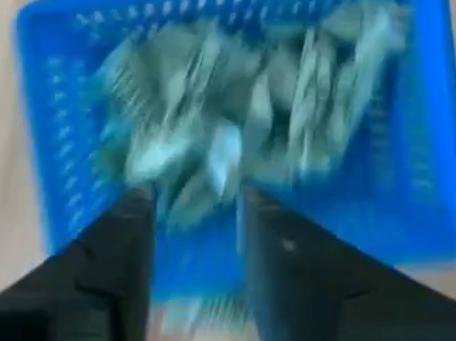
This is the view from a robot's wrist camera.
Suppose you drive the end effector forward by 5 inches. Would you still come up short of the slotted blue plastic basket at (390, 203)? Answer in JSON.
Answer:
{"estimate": false}
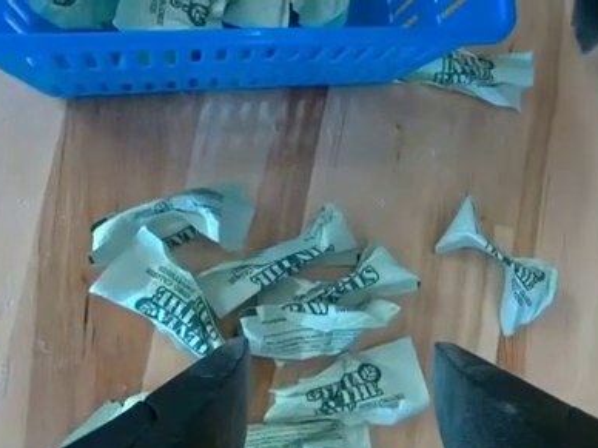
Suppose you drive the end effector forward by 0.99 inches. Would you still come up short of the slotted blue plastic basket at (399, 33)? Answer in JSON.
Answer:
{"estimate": true}
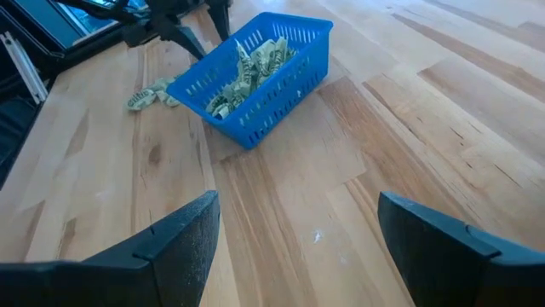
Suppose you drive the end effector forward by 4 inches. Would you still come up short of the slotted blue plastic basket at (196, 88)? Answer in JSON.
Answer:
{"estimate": true}
